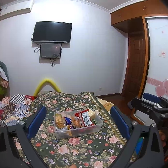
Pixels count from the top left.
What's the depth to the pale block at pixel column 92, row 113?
43.6 cm
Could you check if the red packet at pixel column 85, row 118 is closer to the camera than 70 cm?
yes
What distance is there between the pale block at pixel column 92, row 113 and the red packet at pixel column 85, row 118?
6.2 cm
